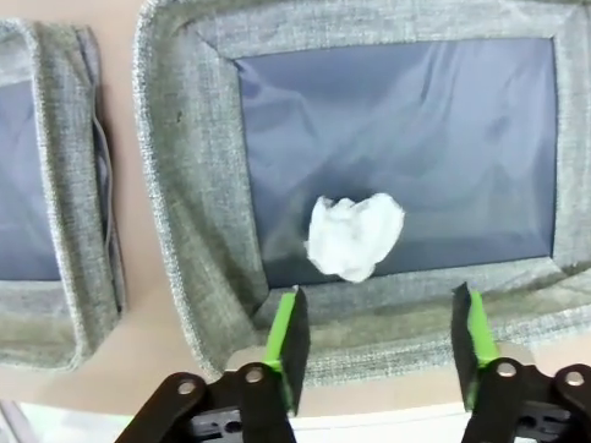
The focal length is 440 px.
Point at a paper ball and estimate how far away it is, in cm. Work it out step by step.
Position in the image: (353, 236)
Endpoints: (310, 224), (394, 243)
Span in the image = sqrt((394 - 310)^2 + (243 - 224)^2) = 86 px
True span: about 5.4 cm
Distance from the camera = focal length * true span / span in the image = 440 * 5.4 / 86 = 27.6 cm
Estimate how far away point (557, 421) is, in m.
0.089
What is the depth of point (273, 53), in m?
0.262
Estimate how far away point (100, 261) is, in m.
0.257
